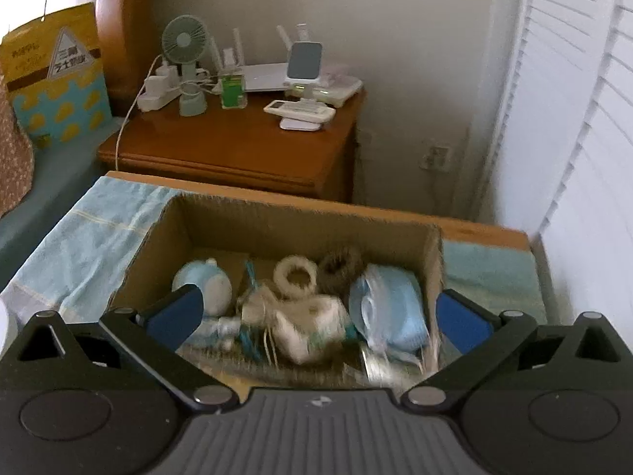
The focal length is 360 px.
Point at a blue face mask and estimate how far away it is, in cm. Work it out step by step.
Position in the image: (394, 308)
Edges: (351, 318), (422, 306)
Size in pixels = sqrt((422 - 351)^2 + (318 - 306)^2) = 72 px
Actual size ≈ 5.3 cm
Distance = focal length * actual size / size in pixels = 360 * 5.3 / 72 = 26.5 cm
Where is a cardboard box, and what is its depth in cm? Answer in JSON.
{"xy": [295, 213], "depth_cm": 29.3}
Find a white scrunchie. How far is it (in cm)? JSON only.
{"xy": [296, 274], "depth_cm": 31.6}
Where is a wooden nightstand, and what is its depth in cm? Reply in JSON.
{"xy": [241, 155], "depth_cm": 59.5}
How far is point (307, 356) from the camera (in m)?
0.224
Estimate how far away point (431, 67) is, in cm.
77.6
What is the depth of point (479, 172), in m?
0.878
